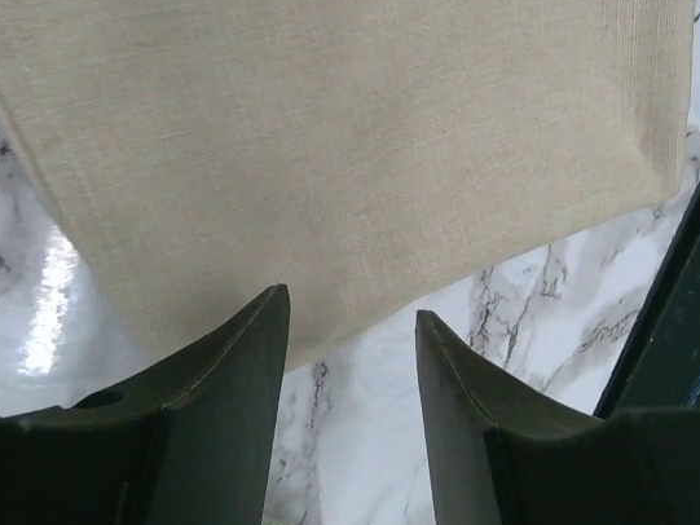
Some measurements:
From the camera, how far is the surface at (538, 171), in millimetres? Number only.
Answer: 218
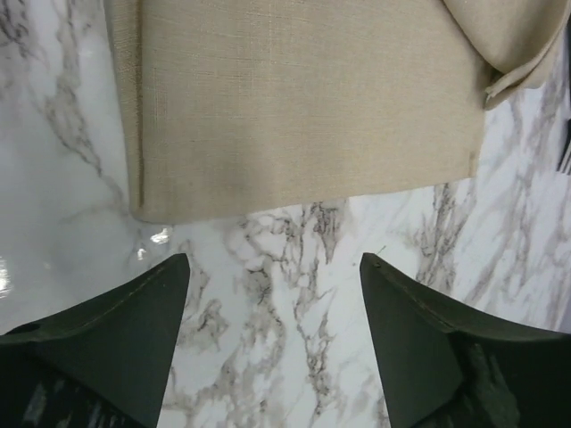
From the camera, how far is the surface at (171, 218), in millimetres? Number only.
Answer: 170
